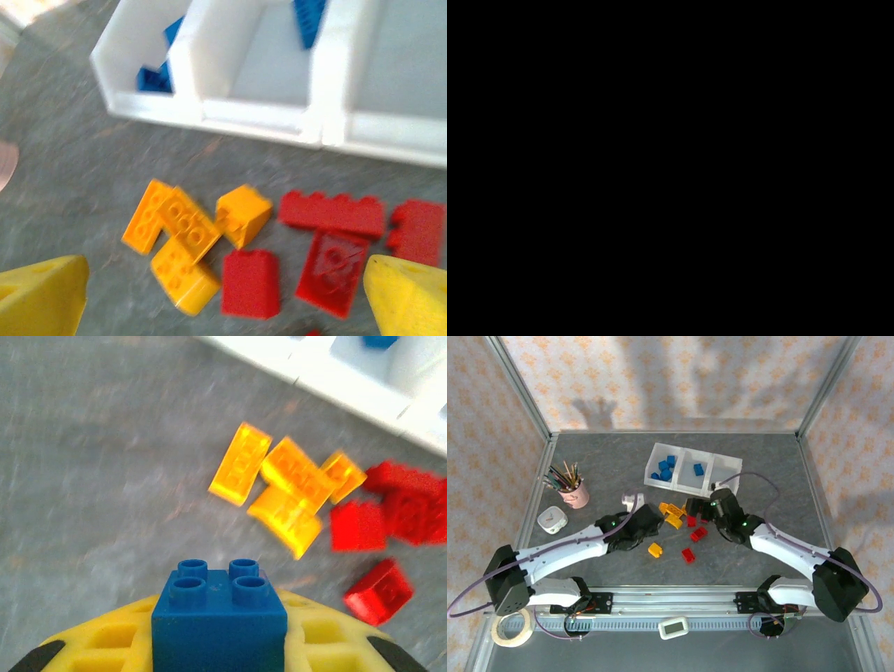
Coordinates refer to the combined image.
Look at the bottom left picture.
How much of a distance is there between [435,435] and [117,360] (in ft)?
1.015

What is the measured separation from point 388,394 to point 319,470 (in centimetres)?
8.7

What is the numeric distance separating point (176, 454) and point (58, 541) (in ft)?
0.377

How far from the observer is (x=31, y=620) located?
19.0 centimetres

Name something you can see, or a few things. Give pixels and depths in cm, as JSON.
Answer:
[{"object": "table", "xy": [91, 455], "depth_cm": 22.1}, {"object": "solid blue brick", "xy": [220, 616], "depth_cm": 6.8}]

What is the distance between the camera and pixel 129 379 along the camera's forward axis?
9.51 inches

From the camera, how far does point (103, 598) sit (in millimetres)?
203

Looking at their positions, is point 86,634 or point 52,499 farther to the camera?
point 52,499

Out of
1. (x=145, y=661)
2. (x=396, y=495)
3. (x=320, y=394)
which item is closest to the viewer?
(x=145, y=661)

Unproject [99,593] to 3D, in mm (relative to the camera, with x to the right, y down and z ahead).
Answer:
(-90, 66, 203)

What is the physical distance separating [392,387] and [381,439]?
0.060 meters

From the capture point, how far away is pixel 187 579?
8.1 centimetres

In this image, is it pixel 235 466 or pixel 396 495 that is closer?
pixel 235 466

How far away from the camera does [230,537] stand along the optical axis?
0.235 meters

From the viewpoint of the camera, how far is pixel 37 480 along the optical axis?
0.208 m

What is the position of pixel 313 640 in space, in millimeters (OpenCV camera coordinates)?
(24, 35, 70)

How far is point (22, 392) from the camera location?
21.8 centimetres

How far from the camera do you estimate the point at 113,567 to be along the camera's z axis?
8.24 inches
